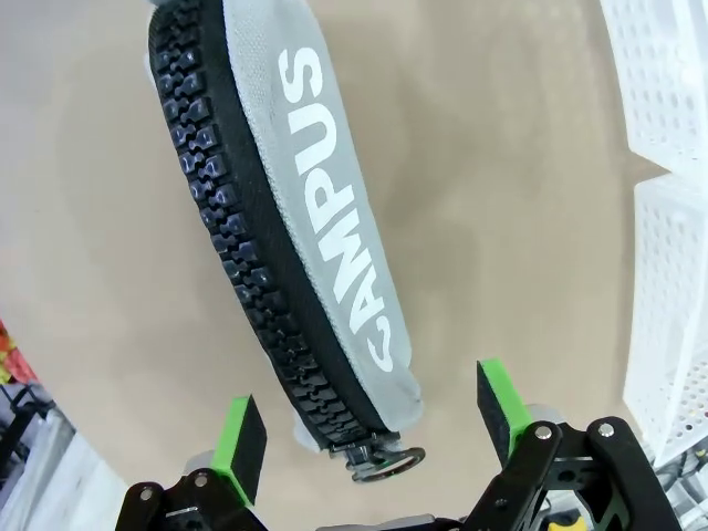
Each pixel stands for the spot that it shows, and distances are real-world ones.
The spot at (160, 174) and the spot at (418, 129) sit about 0.13 m from each other.
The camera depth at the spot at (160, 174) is 0.18 m.
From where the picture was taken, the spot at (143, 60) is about 0.16 m away.
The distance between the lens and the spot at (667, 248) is 0.18 m.
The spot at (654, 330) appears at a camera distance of 0.21 m.
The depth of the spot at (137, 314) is 0.22 m.
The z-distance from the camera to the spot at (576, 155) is 0.19 m.
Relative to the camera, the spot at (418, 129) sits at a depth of 0.19 m.
